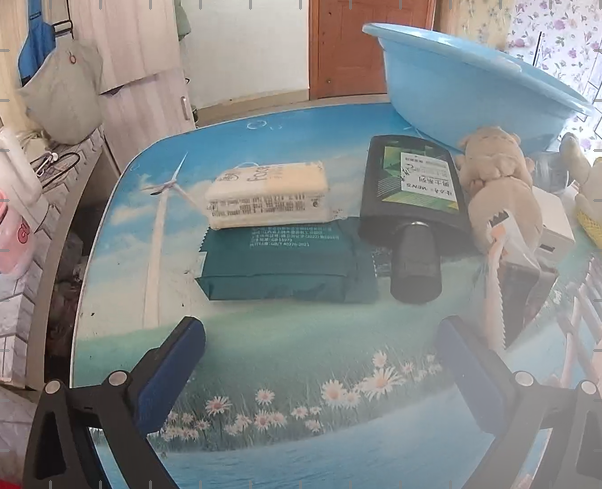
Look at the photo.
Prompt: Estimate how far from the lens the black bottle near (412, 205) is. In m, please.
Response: 0.129

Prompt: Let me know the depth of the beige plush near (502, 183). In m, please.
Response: 0.114

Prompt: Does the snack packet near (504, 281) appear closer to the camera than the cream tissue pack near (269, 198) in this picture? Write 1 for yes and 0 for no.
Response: 1

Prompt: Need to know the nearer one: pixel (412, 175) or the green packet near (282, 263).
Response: green packet near (282, 263)

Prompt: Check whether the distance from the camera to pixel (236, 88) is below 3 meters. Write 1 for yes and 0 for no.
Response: 1

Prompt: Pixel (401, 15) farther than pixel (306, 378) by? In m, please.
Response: 1.120

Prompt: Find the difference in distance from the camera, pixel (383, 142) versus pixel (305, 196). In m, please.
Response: 0.042

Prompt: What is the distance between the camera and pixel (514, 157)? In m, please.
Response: 0.123

